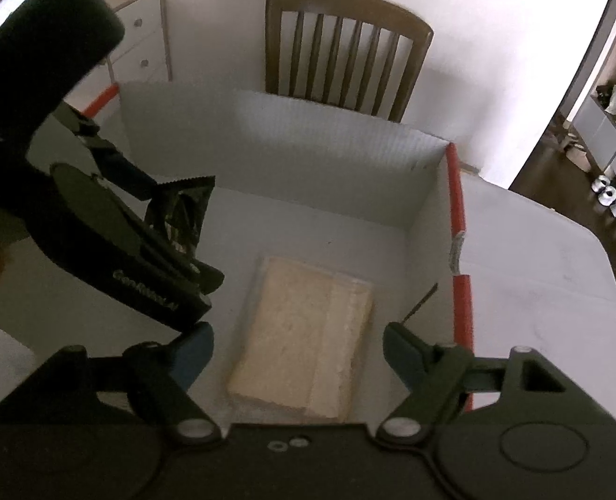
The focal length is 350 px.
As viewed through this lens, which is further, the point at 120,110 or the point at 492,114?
the point at 492,114

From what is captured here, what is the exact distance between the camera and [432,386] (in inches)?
2.86

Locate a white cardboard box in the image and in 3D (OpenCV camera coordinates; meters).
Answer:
(330, 151), at (0.018, -0.076, 0.262)

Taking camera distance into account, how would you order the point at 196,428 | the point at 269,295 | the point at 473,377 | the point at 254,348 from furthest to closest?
the point at 269,295, the point at 254,348, the point at 473,377, the point at 196,428

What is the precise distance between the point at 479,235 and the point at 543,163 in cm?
205.0

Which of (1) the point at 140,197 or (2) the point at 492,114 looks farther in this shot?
(2) the point at 492,114

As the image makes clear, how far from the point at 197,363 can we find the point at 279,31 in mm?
980

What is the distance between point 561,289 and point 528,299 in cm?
5.9

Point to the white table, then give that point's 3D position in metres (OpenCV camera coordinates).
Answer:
(542, 263), at (0.255, 0.015, 0.319)

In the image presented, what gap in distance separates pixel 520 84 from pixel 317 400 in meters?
1.094

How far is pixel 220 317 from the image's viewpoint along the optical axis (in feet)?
0.814

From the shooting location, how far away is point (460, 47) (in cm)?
81.0

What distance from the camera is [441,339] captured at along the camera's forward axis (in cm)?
16.8

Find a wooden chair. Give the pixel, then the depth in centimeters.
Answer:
[345,53], 88.9 centimeters

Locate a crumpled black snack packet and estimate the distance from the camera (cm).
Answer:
(182, 212), 21.6 cm

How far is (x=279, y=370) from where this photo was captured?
0.681 ft

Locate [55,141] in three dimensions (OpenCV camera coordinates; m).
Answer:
(-0.108, -0.046, 0.115)

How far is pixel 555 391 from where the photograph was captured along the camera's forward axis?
0.065 metres

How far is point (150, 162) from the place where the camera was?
30.8 centimetres

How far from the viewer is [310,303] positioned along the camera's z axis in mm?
237

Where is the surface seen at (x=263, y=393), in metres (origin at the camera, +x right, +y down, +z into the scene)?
(-0.026, 0.087, 0.198)

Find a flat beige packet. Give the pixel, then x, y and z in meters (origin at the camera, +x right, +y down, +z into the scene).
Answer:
[307, 333], at (0.000, 0.055, 0.224)
